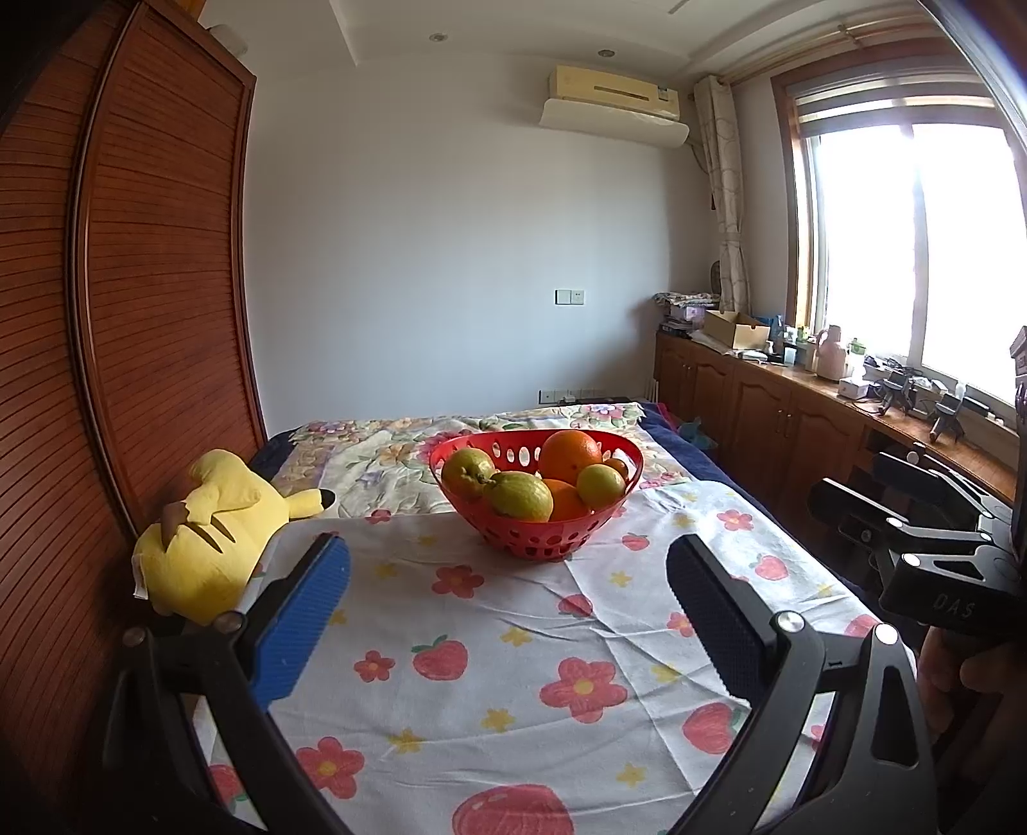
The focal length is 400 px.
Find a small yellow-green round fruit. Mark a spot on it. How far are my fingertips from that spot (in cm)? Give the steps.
Where the fingertips would meet: at (508, 529), depth ≈ 13.1 cm
Small yellow-green round fruit: at (601, 483), depth ≈ 39.6 cm
Forward = object depth - fingertip depth = 39.6 - 13.1 = 26.5 cm
Right of the fingertips ≈ 9.4 cm
Down from the fingertips ≈ 2.4 cm
Distance = √(forward² + right² + down²) = √(26.5² + 9.4² + 2.4²) = 28.2 cm
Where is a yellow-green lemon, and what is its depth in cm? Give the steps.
Pixel: (518, 494)
Edge pixels: (485, 487), (553, 504)
Span in the image = √((553 - 485)² + (504 - 487)²) = 70 px
Real span ≈ 6.5 cm
Distance = focal length × real span / span in the image = 400 × 6.5 / 70 = 37.1 cm
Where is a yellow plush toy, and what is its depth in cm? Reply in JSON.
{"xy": [206, 533], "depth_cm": 49.6}
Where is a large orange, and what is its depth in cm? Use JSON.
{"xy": [570, 455], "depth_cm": 45.4}
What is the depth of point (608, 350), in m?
2.338
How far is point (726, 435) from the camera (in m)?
1.754
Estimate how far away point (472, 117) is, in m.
1.687
